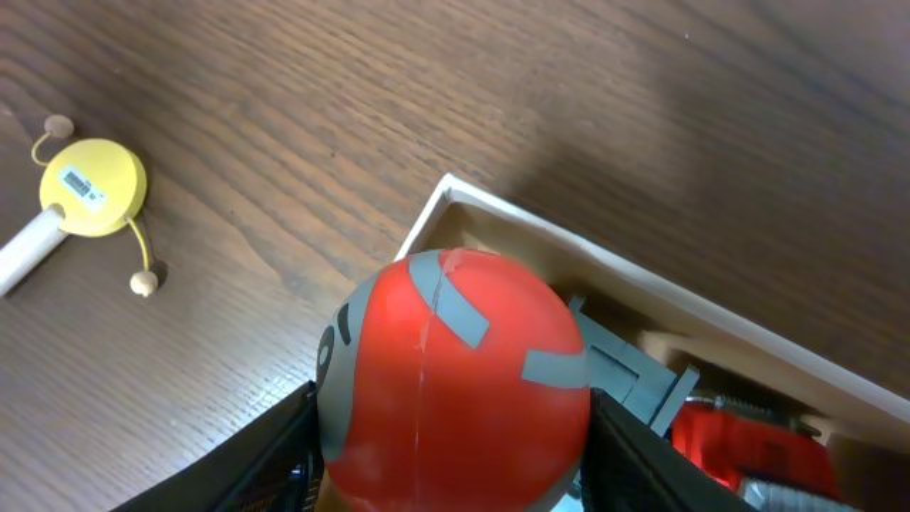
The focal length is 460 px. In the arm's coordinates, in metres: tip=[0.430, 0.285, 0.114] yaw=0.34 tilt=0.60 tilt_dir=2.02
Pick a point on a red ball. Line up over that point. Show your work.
Red ball: at (452, 400)
Going straight down, the gripper lands at: (449, 423)
Gap right in the picture ~ 0.003 m
Gap up in the picture ~ 0.008 m
Picture right, in the arm's axes = (cos(yaw), sin(yaw)) = (cos(0.34), sin(0.34)) = (0.943, 0.333)
Picture up, in the arm's axes = (-sin(yaw), cos(yaw)) = (-0.333, 0.943)
Move = gap right * picture right + gap up * picture up = 0.003 * (0.943, 0.333) + 0.008 * (-0.333, 0.943) = (0.000, 0.009) m
Target = tip + move = (0.430, 0.285) + (0.000, 0.009) = (0.430, 0.294) m
Distance to move = sqrt(0.000**2 + 0.009**2) = 0.009 m
Lined up already (within 0.02 m)? 0.009 < 0.02, so yes
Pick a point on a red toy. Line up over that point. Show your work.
Red toy: at (737, 447)
Going straight down, the gripper lands at: (449, 423)
Gap right in the picture ~ 0.094 m
Gap up in the picture ~ -0.020 m
Picture right, in the arm's axes = (cos(yaw), sin(yaw)) = (cos(0.34), sin(0.34)) = (0.943, 0.333)
Picture up, in the arm's axes = (-sin(yaw), cos(yaw)) = (-0.333, 0.943)
Move = gap right * picture right + gap up * picture up = 0.094 * (0.943, 0.333) + (-0.020) * (-0.333, 0.943) = (0.095, 0.012) m
Target = tip + move = (0.430, 0.285) + (0.095, 0.012) = (0.525, 0.297) m
Distance to move = sqrt(0.095**2 + 0.012**2) = 0.096 m
Lined up already (within 0.02 m)? 0.096 >= 0.02, so no
